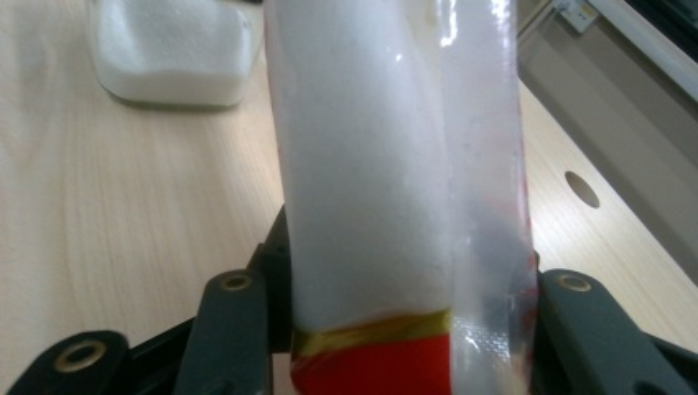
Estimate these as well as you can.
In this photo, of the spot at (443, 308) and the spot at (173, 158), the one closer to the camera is the spot at (443, 308).
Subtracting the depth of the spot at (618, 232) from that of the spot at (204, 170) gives -18 centimeters.
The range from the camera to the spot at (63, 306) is 12 centimeters.
